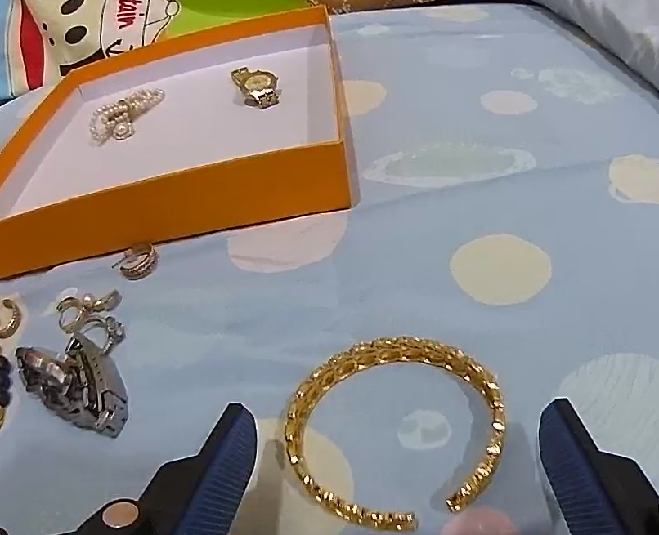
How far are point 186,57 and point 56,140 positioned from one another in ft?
0.372

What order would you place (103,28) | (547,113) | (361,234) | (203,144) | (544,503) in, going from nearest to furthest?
(544,503), (361,234), (547,113), (203,144), (103,28)

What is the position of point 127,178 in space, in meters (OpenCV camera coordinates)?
(-0.112, -0.049, 0.261)

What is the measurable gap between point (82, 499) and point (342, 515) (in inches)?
3.29

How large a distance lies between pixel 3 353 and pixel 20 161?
0.148 metres

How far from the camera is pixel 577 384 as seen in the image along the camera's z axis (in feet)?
0.434

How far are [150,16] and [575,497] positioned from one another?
0.532 metres

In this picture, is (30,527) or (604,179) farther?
(604,179)

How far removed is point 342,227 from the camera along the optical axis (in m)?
0.199

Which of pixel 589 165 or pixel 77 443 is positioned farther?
pixel 589 165

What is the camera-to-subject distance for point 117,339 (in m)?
0.177

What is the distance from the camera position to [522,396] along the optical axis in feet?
0.439

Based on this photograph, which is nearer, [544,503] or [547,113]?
[544,503]

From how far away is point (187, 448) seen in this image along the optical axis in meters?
0.143

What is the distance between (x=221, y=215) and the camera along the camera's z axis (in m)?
0.204

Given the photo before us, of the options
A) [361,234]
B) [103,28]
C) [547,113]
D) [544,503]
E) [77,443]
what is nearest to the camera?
[544,503]

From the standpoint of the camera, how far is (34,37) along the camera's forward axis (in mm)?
456

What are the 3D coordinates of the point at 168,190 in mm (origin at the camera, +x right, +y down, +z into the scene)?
(-65, -30, 194)

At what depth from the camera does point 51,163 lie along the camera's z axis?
0.974 ft

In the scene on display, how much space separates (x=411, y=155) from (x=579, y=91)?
11.7 centimetres

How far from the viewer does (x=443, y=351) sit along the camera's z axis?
0.478ft

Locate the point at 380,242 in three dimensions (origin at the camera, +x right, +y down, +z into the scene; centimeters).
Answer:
(1.9, -0.9, 19.0)

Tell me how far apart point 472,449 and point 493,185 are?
11.8 cm
